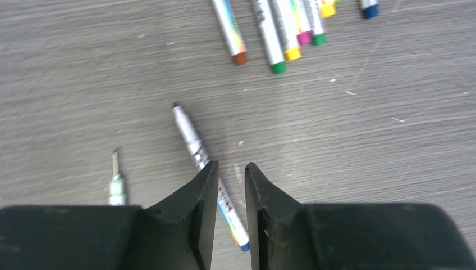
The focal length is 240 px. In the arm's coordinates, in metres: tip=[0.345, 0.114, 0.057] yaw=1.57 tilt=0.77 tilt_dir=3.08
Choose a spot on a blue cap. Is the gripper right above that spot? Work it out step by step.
Blue cap: at (371, 12)
Where the gripper would land: (228, 155)
Gap right in the picture ≈ 0.105 m
Gap up in the picture ≈ 0.106 m
Picture right, in the arm's axes = (cos(yaw), sin(yaw)) = (cos(1.57), sin(1.57)) = (0.001, 1.000)
Picture up, in the arm's axes = (-sin(yaw), cos(yaw)) = (-1.000, 0.001)
Move = gap right × picture right + gap up × picture up = 0.105 × (0.001, 1.000) + 0.106 × (-1.000, 0.001) = (-0.106, 0.105) m
Goal = tip + move = (0.345, 0.114) + (-0.106, 0.105) = (0.239, 0.219) m
Length of the move = √((-0.106)² + 0.105²) = 0.149 m
Lined up (within 0.02 m)? 0.149 ≥ 0.02, so no
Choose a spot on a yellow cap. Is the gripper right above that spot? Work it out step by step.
Yellow cap: at (293, 53)
Where the gripper would land: (228, 155)
Gap right in the picture ≈ 0.048 m
Gap up in the picture ≈ 0.076 m
Picture right, in the arm's axes = (cos(yaw), sin(yaw)) = (cos(1.57), sin(1.57)) = (0.001, 1.000)
Picture up, in the arm's axes = (-sin(yaw), cos(yaw)) = (-1.000, 0.001)
Move = gap right × picture right + gap up × picture up = 0.048 × (0.001, 1.000) + 0.076 × (-1.000, 0.001) = (-0.076, 0.048) m
Goal = tip + move = (0.345, 0.114) + (-0.076, 0.048) = (0.269, 0.162) m
Length of the move = √((-0.076)² + 0.048²) = 0.090 m
Lined up (within 0.02 m)? 0.090 ≥ 0.02, so no
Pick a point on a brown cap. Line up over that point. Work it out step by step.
Brown cap: at (240, 59)
Where the gripper would land: (228, 155)
Gap right in the picture ≈ 0.009 m
Gap up in the picture ≈ 0.071 m
Picture right, in the arm's axes = (cos(yaw), sin(yaw)) = (cos(1.57), sin(1.57)) = (0.001, 1.000)
Picture up, in the arm's axes = (-sin(yaw), cos(yaw)) = (-1.000, 0.001)
Move = gap right × picture right + gap up × picture up = 0.009 × (0.001, 1.000) + 0.071 × (-1.000, 0.001) = (-0.071, 0.009) m
Goal = tip + move = (0.345, 0.114) + (-0.071, 0.009) = (0.274, 0.123) m
Length of the move = √((-0.071)² + 0.009²) = 0.072 m
Lined up before the move (within 0.02 m)? 0.072 ≥ 0.02, so no
